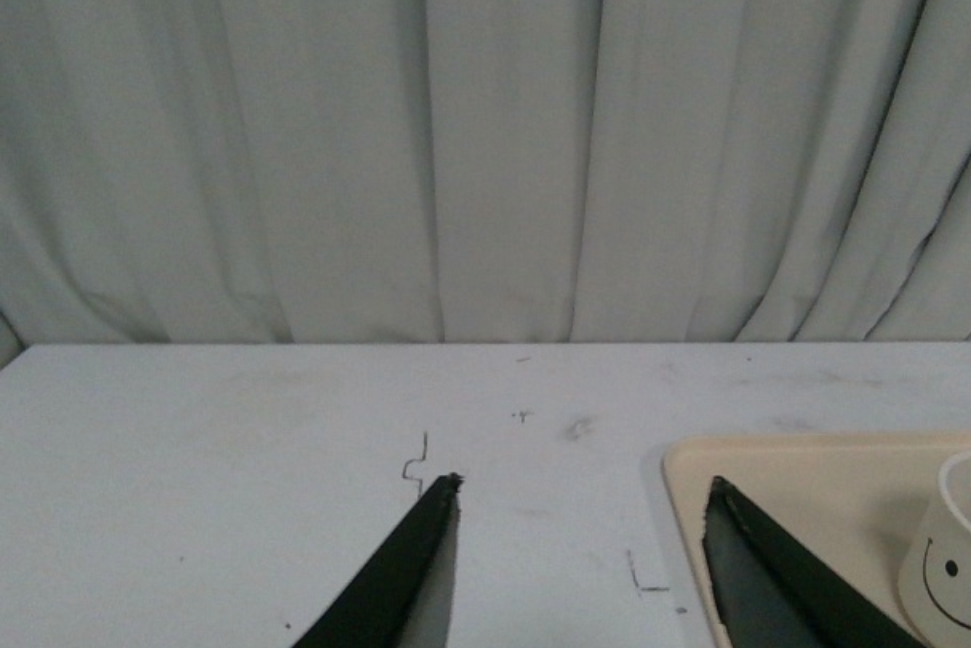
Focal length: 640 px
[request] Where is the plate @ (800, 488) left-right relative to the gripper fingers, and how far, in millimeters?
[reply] Right by 196 mm
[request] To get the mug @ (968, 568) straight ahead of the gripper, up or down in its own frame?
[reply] Down
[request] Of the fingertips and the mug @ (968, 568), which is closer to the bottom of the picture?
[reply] The mug @ (968, 568)
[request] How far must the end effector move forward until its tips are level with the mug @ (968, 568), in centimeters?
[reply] About 13.4 cm
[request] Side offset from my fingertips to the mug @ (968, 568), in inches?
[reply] Right by 8.5 in
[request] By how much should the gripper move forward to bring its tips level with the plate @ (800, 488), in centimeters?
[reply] About 25.8 cm
